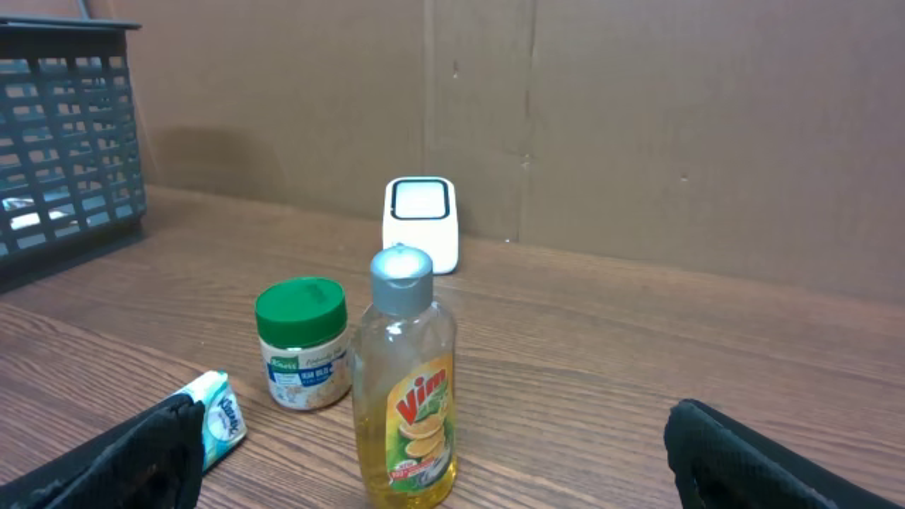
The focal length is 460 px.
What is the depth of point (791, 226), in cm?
51.3
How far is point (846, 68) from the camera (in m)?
0.443
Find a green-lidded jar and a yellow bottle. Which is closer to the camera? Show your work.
Green-lidded jar: at (300, 308), depth ~ 33.0 cm
Yellow bottle: at (403, 344), depth ~ 22.8 cm
Depths: 22.8 < 33.0
Closer to the camera: yellow bottle
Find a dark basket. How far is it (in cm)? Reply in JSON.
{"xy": [71, 168], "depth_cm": 53.4}
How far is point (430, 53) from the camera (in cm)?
60.5
